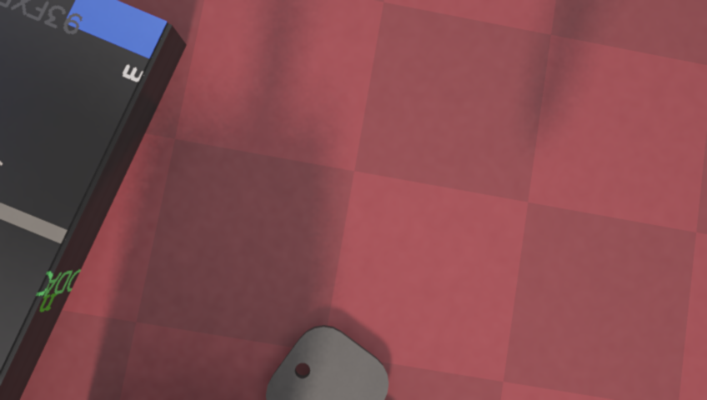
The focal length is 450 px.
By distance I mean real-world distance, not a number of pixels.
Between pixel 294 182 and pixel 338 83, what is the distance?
30 mm

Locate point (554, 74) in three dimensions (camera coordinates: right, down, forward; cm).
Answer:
(5.8, -3.6, 13.0)

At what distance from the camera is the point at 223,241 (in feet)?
0.398

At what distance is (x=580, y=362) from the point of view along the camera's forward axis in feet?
0.407

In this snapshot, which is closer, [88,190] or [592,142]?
[88,190]

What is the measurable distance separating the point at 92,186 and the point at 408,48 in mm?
90

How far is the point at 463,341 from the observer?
0.123 meters

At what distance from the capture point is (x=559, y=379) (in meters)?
0.123

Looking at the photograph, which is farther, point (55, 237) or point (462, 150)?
point (462, 150)

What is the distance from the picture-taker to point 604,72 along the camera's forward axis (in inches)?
5.16

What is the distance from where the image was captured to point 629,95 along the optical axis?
0.430 feet

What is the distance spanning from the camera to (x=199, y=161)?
0.123 m

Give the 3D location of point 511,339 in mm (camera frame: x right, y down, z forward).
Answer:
(43, 38, 123)

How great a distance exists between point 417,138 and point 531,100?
35 millimetres

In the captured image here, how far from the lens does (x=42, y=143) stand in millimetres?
108

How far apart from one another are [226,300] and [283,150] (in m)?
0.043

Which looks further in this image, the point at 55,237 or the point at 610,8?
the point at 610,8
